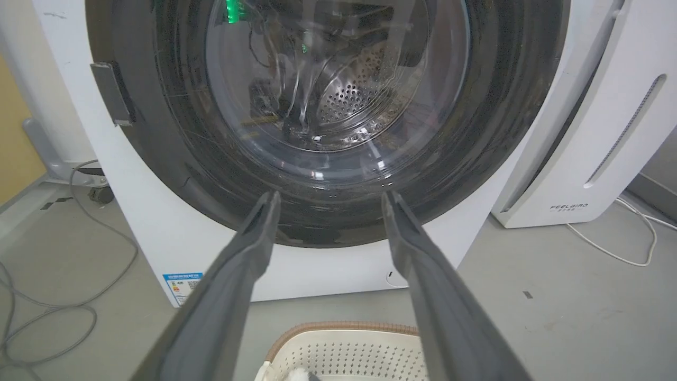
Operator: Depth reading at the spot at (450, 173)?
Robot: The spot at (450, 173) sits about 36.0 centimeters away.
Operator: what is distance of the blue sticker at (182, 281) to the camera
Robot: Around 47.0 centimeters.
Operator: Distance of the washer at (158, 227) from the lens?
Robot: Roughly 39.0 centimeters from the viewpoint.
Operator: Please determine whether the spot at (545, 53) is closer to the camera than the white appliance at (576, 159). (yes/no)
Robot: yes
